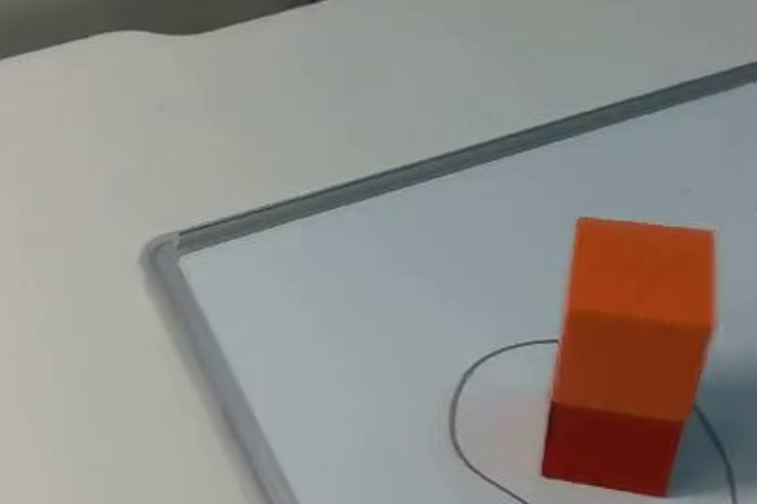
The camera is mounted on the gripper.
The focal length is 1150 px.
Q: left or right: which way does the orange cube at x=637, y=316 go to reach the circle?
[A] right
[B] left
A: B
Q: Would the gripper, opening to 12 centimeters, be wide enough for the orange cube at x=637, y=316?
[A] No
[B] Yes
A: B
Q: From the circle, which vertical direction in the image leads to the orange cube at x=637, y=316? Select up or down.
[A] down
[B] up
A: B
